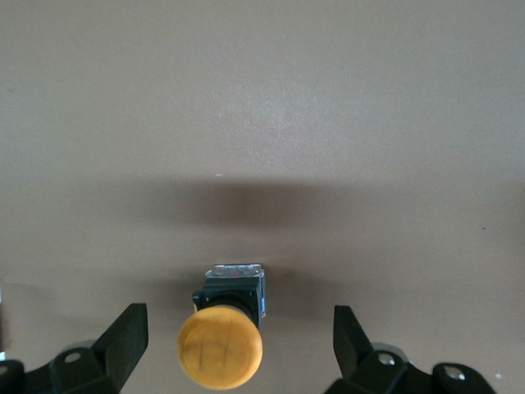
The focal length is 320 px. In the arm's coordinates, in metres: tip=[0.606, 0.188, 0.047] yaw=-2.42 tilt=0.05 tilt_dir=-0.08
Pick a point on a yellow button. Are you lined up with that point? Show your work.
Yellow button: at (219, 341)
Going straight down, the gripper lands at: (243, 313)
Offset right in the image ≈ -0.008 m
Offset up in the image ≈ 0.000 m
Image right, in the arm's axes = (cos(yaw), sin(yaw)) = (cos(-2.42), sin(-2.42)) = (-0.751, -0.661)
Image up, in the arm's axes = (-sin(yaw), cos(yaw)) = (0.661, -0.751)
Move = offset right × image right + offset up × image up = -0.008 × (-0.751, -0.661) + 0.000 × (0.661, -0.751) = (0.006, 0.005) m
Target = tip + move = (0.606, 0.188) + (0.006, 0.005) = (0.612, 0.193) m
Length of the move = √(0.006² + 0.005²) = 0.008 m
Lined up (within 0.02 m)? 0.008 < 0.02, so yes
